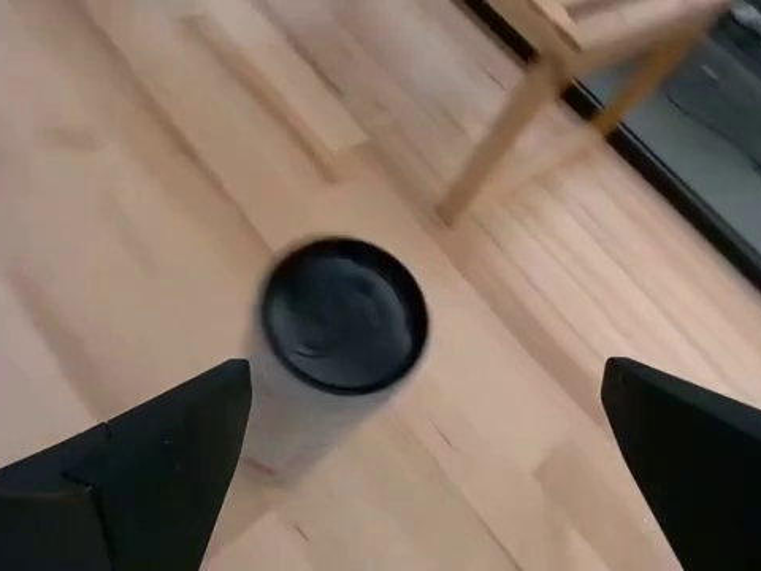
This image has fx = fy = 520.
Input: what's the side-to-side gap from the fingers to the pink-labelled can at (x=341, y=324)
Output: Probably 0.023 m left.
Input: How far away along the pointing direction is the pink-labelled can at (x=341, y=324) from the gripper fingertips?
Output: 0.046 m or so.
